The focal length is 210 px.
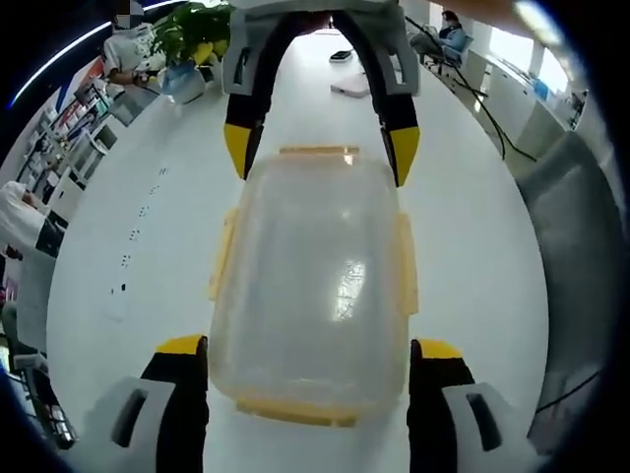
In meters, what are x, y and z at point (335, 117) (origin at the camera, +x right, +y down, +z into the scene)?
(0.037, -0.195, 0.280)

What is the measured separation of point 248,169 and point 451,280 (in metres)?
0.200

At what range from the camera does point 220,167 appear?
0.852 feet

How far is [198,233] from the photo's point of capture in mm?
216

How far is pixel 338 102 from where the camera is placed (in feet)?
0.988

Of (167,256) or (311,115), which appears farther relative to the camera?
(311,115)

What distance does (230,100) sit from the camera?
0.102 m

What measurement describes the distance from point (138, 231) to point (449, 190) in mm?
433

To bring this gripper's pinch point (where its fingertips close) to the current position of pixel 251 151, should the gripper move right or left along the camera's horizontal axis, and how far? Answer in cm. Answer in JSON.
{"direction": "left", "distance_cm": 3.9}

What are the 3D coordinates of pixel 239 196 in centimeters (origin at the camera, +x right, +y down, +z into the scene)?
(-8.4, -5.5, 23.0)

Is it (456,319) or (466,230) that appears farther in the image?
(466,230)

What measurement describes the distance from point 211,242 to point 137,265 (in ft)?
0.435

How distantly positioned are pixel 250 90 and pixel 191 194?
197 mm

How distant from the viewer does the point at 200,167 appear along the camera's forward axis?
0.269m

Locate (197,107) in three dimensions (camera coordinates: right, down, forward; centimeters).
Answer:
(-29.4, -35.1, 39.3)

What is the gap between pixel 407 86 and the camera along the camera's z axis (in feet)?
0.278

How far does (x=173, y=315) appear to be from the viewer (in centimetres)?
17.7

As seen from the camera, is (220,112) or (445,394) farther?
(220,112)

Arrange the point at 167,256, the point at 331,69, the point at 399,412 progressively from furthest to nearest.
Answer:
the point at 331,69, the point at 167,256, the point at 399,412

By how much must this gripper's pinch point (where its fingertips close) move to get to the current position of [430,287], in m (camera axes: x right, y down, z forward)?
(0.110, -0.011, 0.039)

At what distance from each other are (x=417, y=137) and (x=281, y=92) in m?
0.372

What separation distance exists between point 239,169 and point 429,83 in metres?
0.541

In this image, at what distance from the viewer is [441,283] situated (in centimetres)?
16.3

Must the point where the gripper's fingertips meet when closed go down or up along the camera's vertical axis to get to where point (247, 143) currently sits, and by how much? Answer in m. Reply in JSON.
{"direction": "up", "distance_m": 0.118}

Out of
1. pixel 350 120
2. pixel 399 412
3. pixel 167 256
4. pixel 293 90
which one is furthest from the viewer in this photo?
pixel 293 90

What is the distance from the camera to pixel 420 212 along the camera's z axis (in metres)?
0.195

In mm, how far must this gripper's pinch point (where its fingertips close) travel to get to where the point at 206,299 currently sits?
116
